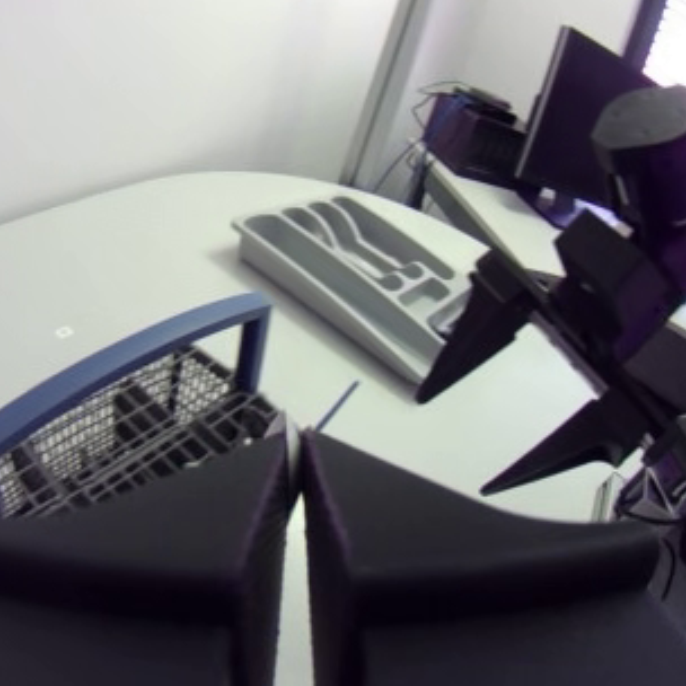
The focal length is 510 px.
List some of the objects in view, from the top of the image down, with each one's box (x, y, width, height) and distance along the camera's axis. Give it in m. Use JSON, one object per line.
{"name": "black computer monitor", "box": [517, 27, 140, 199], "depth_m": 1.252}
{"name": "black box", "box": [424, 93, 102, 94], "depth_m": 1.380}
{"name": "gray cutlery tray", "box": [232, 196, 237, 188], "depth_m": 0.725}

